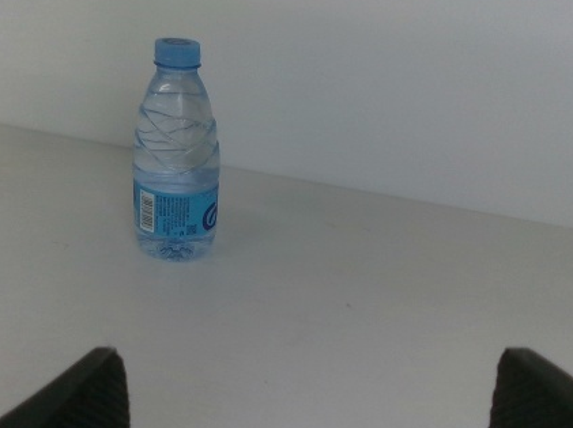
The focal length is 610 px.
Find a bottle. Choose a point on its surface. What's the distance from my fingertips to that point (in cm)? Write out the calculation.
Where the fingertips would meet: pixel (317, 388), depth ~ 11.9 cm
Bottle: pixel (177, 162), depth ~ 44.1 cm
Forward = object depth - fingertip depth = 44.1 - 11.9 = 32.2 cm
Right of the fingertips ~ -8.2 cm
Down from the fingertips ~ -7.6 cm
Distance = sqrt(forward**2 + right**2 + down**2) = sqrt(32.2**2 + (-8.2)**2 + (-7.6)**2) = 34.1 cm
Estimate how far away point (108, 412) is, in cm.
10.5
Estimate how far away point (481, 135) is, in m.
0.605
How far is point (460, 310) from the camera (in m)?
0.469
